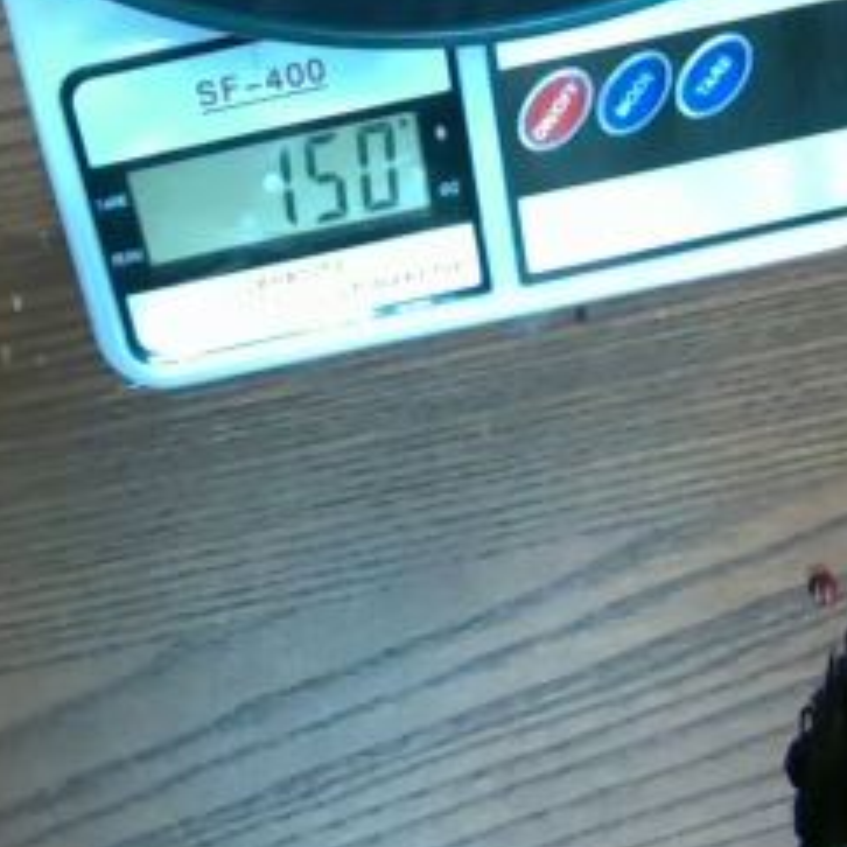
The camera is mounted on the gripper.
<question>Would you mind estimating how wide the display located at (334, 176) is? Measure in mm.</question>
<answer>18</answer>
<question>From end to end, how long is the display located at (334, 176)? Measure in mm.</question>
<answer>52</answer>
